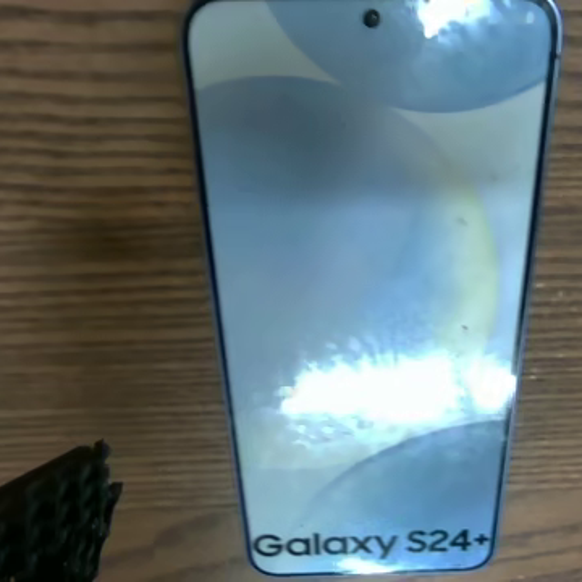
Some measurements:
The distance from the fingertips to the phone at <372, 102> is 2.9in.
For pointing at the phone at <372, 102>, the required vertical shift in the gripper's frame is up.
